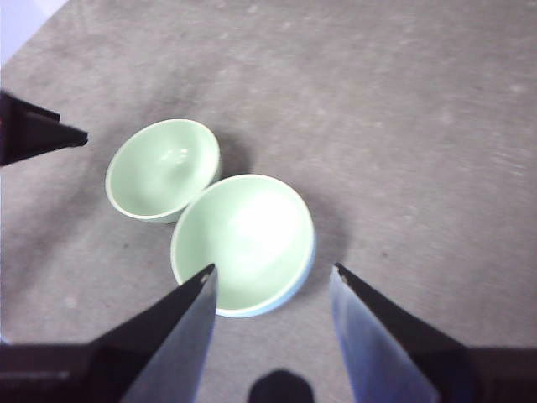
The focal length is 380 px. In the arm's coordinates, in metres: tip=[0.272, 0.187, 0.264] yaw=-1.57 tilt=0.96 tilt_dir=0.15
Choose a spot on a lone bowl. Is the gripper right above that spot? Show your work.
Lone bowl: at (164, 168)
Going straight down, the gripper lands at: (326, 379)
Error right in the image ≈ -0.195 m
Error up in the image ≈ 0.253 m
Image right, in the arm's axes = (cos(yaw), sin(yaw)) = (cos(-1.57), sin(-1.57)) = (0.001, -1.000)
Image up, in the arm's axes = (-sin(yaw), cos(yaw)) = (1.000, 0.001)
Move = error right × image right + error up × image up = -0.195 × (0.001, -1.000) + 0.253 × (1.000, 0.001) = (0.253, 0.195) m
New position = tip + move = (0.272, 0.187) + (0.253, 0.195) = (0.525, 0.382) m
Distance to move = √(0.253² + 0.195²) = 0.319 m
Lined up (within 0.02 m)? 0.319 ≥ 0.02, so no
